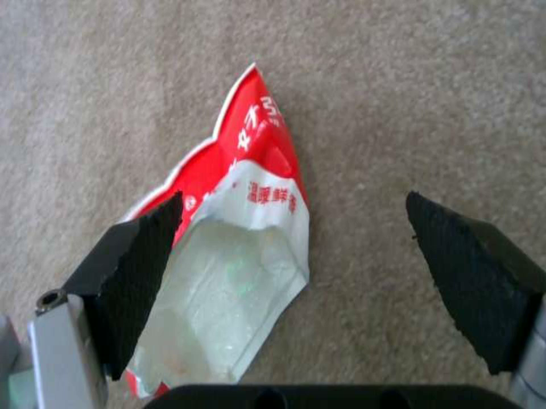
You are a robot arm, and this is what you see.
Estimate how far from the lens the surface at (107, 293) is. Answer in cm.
Around 7.4 cm.
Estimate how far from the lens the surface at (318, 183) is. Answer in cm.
Around 17.7 cm.
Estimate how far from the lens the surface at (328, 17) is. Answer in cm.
Around 20.7 cm.
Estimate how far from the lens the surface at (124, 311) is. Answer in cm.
Around 8.1 cm.
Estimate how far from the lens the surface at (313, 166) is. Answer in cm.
Around 18.1 cm.
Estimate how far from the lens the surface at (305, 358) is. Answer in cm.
Around 15.2 cm.
